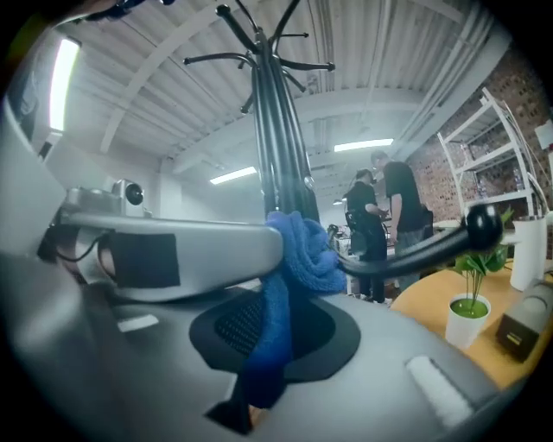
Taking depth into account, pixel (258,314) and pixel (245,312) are 0.7 inches apart.
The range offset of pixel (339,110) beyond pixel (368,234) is 8.0 inches.
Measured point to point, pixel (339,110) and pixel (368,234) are 70.4 inches apart.
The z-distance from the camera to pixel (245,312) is 2.8 inches.
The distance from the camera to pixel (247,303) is 2.8 inches.
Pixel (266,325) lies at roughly 3.1 inches from the camera.
